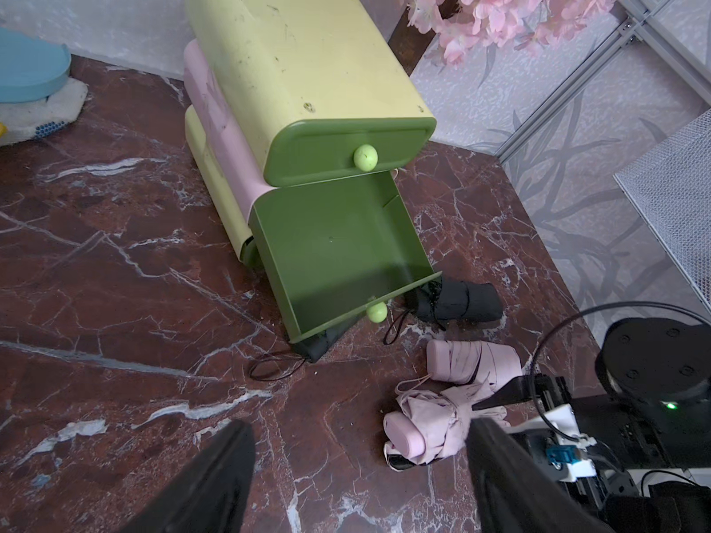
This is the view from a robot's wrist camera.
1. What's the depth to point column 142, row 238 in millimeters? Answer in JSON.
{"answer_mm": 355}
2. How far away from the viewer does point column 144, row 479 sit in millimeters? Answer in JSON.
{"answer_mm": 267}
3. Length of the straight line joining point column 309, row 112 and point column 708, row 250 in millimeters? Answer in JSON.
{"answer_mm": 748}
